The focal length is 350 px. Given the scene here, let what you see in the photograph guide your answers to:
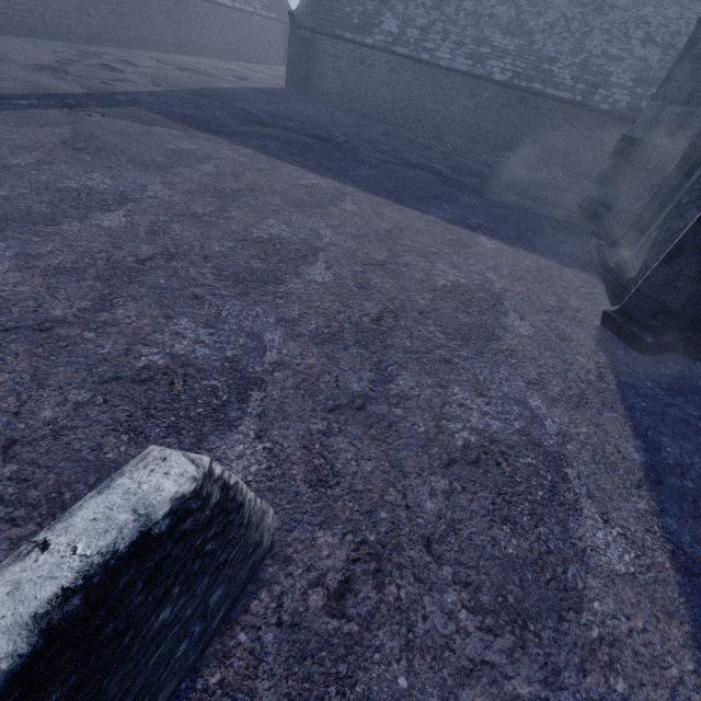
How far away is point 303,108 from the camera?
648 inches

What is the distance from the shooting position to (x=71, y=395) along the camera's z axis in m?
3.10

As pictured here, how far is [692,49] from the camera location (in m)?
8.92

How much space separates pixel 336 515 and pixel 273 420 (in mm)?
1059

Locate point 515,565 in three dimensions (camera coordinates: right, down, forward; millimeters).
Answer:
(1322, 1726, 2811)

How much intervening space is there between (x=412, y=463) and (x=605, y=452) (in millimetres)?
2372

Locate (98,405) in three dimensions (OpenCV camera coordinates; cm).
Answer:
(-222, 49, 308)

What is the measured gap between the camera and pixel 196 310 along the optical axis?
4.29 meters

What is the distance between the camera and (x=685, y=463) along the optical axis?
13.4ft

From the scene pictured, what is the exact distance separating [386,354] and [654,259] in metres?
6.41

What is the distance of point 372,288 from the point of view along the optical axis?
5562 mm

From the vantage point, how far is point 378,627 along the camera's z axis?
2326 millimetres

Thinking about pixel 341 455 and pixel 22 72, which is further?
pixel 22 72

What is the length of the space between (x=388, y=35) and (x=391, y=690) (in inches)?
931

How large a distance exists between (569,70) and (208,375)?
21.2 m

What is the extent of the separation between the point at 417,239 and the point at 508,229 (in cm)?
342

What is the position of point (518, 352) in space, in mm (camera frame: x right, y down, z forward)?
(2442, 24, 5090)

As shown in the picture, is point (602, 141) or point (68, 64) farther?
point (602, 141)

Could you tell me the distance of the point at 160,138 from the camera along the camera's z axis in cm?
887

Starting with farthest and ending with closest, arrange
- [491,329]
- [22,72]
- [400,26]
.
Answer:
[400,26] > [22,72] > [491,329]

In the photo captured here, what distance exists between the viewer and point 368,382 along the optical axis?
13.1 ft

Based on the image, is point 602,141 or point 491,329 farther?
point 602,141

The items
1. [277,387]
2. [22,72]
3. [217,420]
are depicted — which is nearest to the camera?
[217,420]
